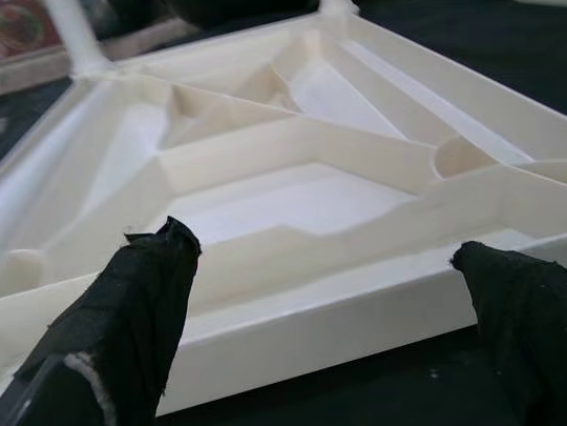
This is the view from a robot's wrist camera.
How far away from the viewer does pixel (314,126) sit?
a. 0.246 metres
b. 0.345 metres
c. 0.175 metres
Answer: a.
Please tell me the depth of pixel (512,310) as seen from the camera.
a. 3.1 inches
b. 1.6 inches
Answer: a.
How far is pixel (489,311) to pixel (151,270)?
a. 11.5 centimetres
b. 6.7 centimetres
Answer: b.
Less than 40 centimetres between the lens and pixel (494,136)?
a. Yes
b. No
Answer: a.
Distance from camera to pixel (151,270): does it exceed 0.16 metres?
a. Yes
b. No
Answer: b.
